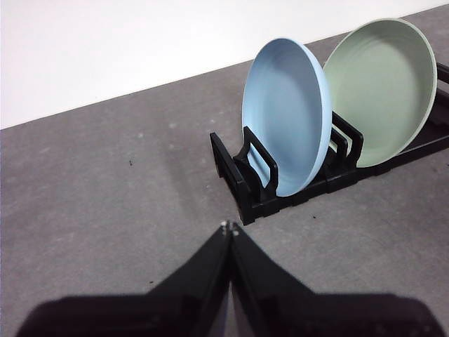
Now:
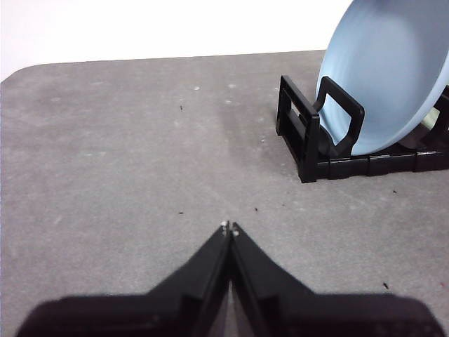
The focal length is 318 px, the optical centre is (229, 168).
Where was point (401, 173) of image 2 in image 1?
[319, 196]
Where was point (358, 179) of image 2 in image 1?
[286, 211]
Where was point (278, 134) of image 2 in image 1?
[220, 176]
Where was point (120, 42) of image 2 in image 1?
[55, 97]
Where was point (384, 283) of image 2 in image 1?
hidden
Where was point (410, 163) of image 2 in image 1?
[323, 188]
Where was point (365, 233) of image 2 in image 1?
[294, 264]
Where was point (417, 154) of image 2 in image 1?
[327, 180]
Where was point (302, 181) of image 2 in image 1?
[244, 224]
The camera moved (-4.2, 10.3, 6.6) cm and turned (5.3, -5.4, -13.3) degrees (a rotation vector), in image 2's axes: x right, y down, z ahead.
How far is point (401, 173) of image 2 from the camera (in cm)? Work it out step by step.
Match in image 1: (319, 196)
Lens distortion: small
Without the rotation = (319, 196) rotated by (-5.3, 5.4, 13.3) degrees = (341, 252)
Shift in y = 252 - 173 = 79 px
Pixels from centre = 252 - 168 = 84 px
Depth = (focal length * move down - pixels from centre * move ahead) / shift = (318 * 10.3 - 84 * 6.6) / 79 = (3275.4 - 554.4) / 79 = 2721 / 79 = 34.4 cm
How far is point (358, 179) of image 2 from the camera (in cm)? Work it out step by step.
Match in image 1: (286, 211)
Lens distortion: small
Without the rotation = (286, 211) rotated by (-5.3, 5.4, 13.3) degrees = (303, 258)
Shift in y = 258 - 179 = 79 px
Pixels from centre = 258 - 168 = 90 px
Depth = (focal length * move down - pixels from centre * move ahead) / shift = (318 * 10.3 - 90 * 6.6) / 79 = (3275.4 - 594) / 79 = 2681.4 / 79 = 33.9 cm
